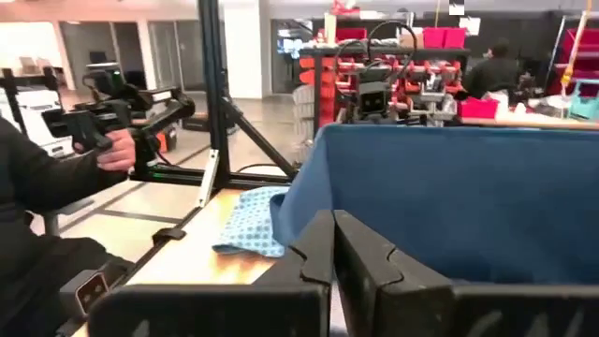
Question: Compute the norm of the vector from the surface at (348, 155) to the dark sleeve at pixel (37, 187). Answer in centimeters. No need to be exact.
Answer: 68

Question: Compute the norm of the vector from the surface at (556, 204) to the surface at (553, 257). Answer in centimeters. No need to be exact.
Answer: 7

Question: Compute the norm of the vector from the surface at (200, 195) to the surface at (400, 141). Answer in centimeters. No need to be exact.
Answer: 50

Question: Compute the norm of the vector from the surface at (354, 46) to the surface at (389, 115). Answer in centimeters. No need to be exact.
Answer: 186

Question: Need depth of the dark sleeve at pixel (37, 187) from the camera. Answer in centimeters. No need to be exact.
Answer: 64

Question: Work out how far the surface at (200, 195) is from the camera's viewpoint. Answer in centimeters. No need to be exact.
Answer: 71

